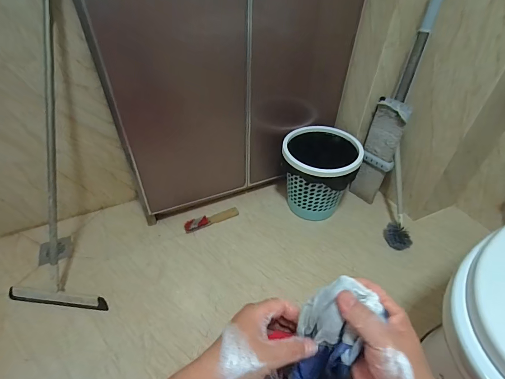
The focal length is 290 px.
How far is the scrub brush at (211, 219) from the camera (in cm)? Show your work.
Edge pixels: (184, 228), (237, 209)
Real size across the line of sight ≈ 21.9 cm
Size in pixels = √((237 - 184)² + (228 - 209)²) = 56 px
Depth = focal length × real size / size in pixels = 290 × 21.9 / 56 = 113.4 cm
